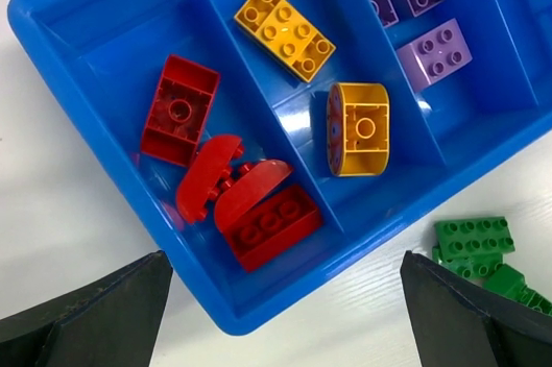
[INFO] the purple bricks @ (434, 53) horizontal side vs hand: Right
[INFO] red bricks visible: Yes
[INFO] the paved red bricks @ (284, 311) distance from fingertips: No paved red bricks in this image
